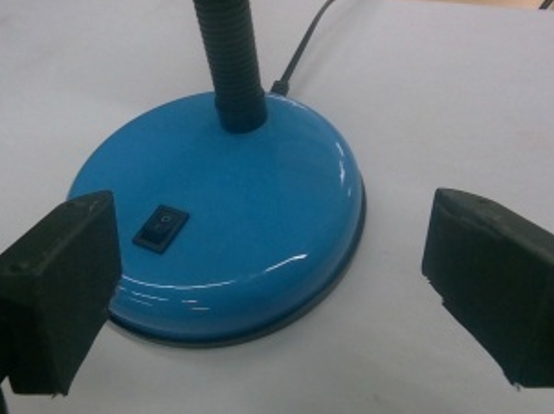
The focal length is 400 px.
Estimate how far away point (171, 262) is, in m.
0.153
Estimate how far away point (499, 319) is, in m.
0.077
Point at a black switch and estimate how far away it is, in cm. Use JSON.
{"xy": [162, 228], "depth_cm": 16.2}
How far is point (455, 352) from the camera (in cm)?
14.1
